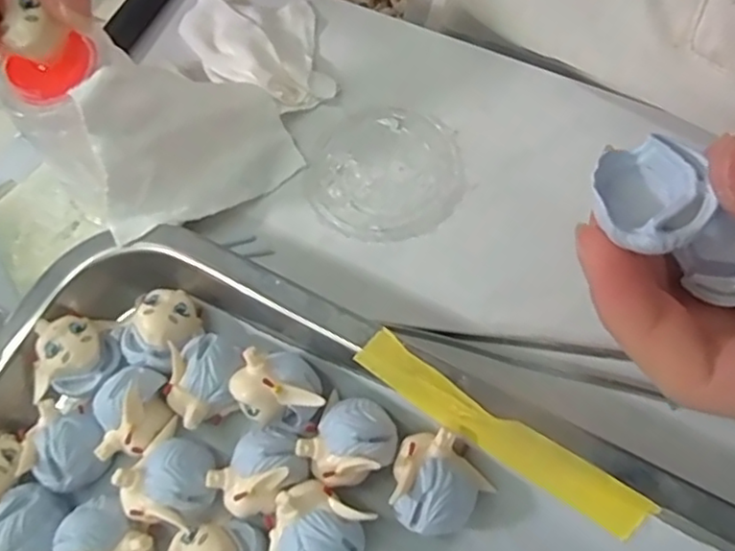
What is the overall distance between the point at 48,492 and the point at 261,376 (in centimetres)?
7.8

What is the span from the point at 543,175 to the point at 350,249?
0.079 metres

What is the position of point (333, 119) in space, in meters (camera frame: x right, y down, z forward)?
(-0.014, -0.064, 0.260)

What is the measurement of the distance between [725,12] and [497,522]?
15.8cm

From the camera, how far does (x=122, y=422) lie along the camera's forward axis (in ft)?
0.648

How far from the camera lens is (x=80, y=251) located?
22.9 cm

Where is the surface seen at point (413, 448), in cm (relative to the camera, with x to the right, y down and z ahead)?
(1.3, 5.0, 18.4)

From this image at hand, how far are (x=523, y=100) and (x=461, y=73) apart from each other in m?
0.029

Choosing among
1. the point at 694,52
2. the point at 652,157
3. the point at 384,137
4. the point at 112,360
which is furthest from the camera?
the point at 384,137

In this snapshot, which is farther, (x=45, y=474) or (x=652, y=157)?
(x=45, y=474)

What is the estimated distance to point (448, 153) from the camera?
0.246 meters

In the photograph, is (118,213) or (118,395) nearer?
(118,395)

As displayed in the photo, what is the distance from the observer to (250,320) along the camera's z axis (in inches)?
8.80

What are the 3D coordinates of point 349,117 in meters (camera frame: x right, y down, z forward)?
(-0.007, -0.065, 0.260)

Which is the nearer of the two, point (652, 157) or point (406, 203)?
point (652, 157)

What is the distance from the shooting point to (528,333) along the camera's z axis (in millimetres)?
215

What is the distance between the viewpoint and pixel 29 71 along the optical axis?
19.7 cm

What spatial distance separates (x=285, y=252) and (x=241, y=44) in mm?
95

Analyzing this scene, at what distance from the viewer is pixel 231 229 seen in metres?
0.247

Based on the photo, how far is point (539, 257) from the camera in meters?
0.228

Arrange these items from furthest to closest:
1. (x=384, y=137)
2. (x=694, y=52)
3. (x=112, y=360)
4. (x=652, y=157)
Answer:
1. (x=384, y=137)
2. (x=112, y=360)
3. (x=694, y=52)
4. (x=652, y=157)

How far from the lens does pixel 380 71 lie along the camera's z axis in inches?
10.48
